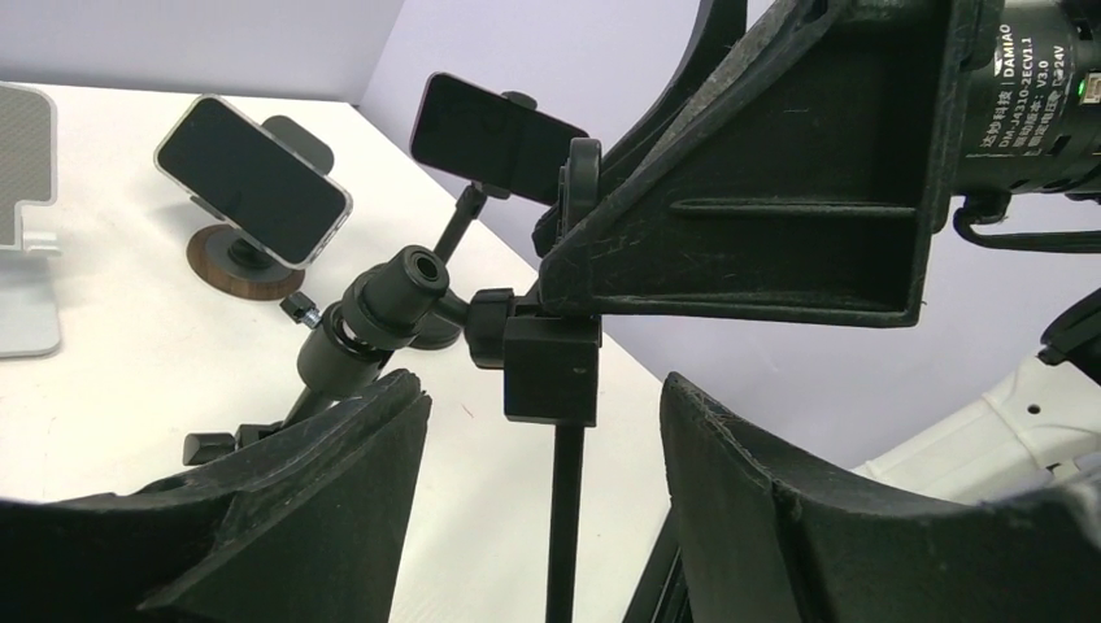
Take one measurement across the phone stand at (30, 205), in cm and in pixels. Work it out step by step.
True size ≈ 15.7 cm
Endpoints: (30, 90), (30, 356)
Apparent size = 356 − 90 = 266 px
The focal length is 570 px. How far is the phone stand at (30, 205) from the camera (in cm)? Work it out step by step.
Distance = focal length × true size ÷ apparent size = 570 × 15.7 ÷ 266 = 33.6 cm
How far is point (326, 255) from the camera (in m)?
0.564
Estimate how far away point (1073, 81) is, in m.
0.141
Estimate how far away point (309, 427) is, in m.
0.101
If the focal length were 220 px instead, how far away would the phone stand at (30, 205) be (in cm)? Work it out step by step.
Distance = focal length × true size ÷ apparent size = 220 × 15.7 ÷ 266 = 13.0 cm
